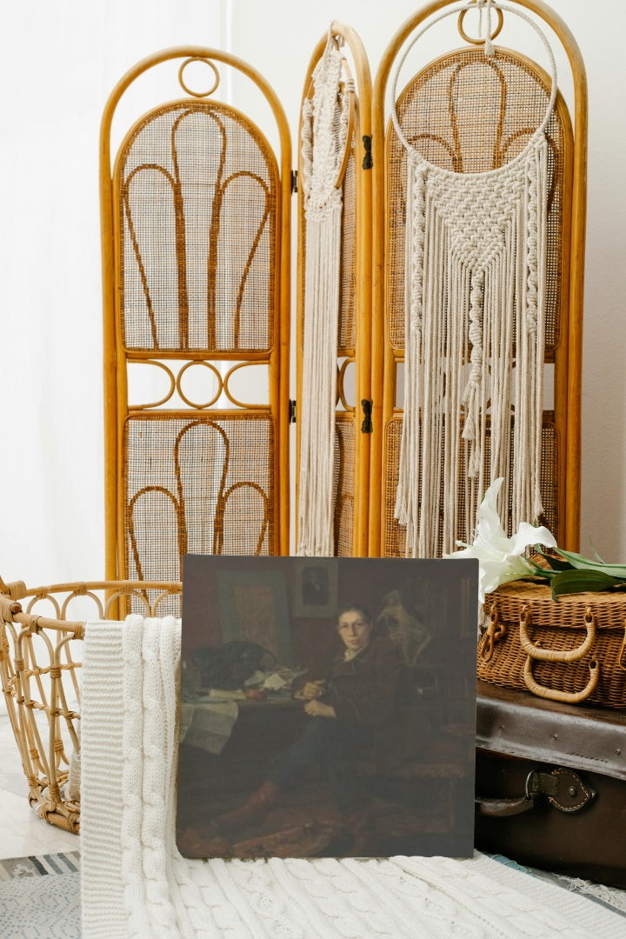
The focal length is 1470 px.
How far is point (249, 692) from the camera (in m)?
2.311
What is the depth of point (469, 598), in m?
2.339
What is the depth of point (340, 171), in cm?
323.9
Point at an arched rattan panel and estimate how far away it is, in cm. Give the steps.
Pixel: (194, 329)
Edges: (179, 576), (198, 50)
Size in pixels = sqrt((198 - 179)^2 + (576 - 50)^2) = 526 px
Physical size: about 124.1 cm
Depth = focal length * physical size / size in pixels = 1470 * 124.1 / 526 = 346.8 cm
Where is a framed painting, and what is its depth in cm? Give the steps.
Pixel: (326, 707)
Edges: (249, 856), (402, 561)
Size in pixels = sqrt((402 - 249)^2 + (856 - 561)^2) = 332 px
Physical size: about 52.5 cm
Depth = focal length * physical size / size in pixels = 1470 * 52.5 / 332 = 232.5 cm
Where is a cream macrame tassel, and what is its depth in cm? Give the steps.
Pixel: (320, 303)
Edges: (313, 554), (331, 39)
Size in pixels = sqrt((331 - 313)^2 + (554 - 39)^2) = 515 px
Physical size: about 117.1 cm
Depth = focal length * physical size / size in pixels = 1470 * 117.1 / 515 = 334.2 cm
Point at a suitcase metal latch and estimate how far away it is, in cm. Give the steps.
Pixel: (559, 789)
Edges: (526, 781), (594, 797)
Size in pixels = sqrt((594 - 526)^2 + (797 - 781)^2) = 70 px
Physical size: about 11.4 cm
Depth = focal length * physical size / size in pixels = 1470 * 11.4 / 70 = 239.4 cm
